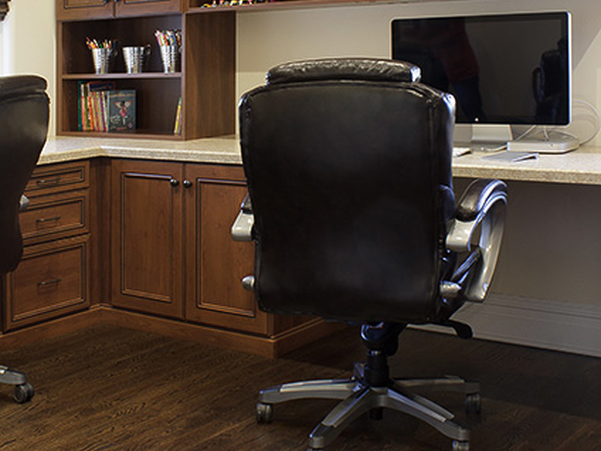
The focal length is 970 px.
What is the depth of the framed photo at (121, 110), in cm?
466.0
